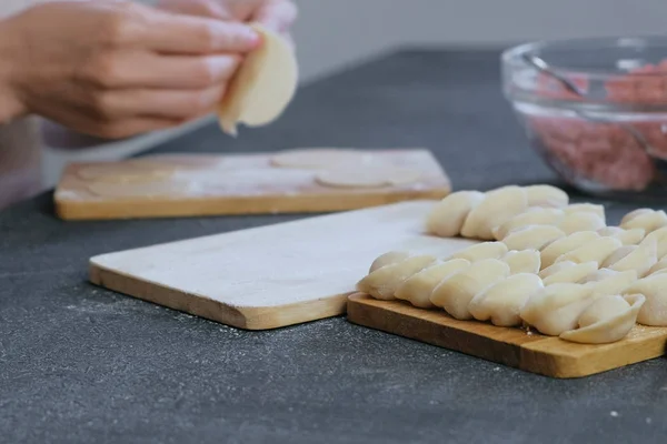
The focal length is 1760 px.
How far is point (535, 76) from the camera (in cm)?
127.8
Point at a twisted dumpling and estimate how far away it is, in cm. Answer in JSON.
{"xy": [606, 320], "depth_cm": 92.2}
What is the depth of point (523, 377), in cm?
91.7
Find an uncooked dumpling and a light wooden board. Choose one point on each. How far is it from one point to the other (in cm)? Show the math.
Uncooked dumpling: pixel (260, 84), depth ≈ 134.4 cm
Light wooden board: pixel (240, 189), depth ≈ 128.5 cm
Difference across the image ≈ 8.2 cm
Depth difference = 134.4 - 128.5 = 5.9 cm
Straight-line distance = √(difference across the image² + depth difference²) = √(8.2² + 5.9²) = 10.1 cm
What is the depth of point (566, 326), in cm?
93.4
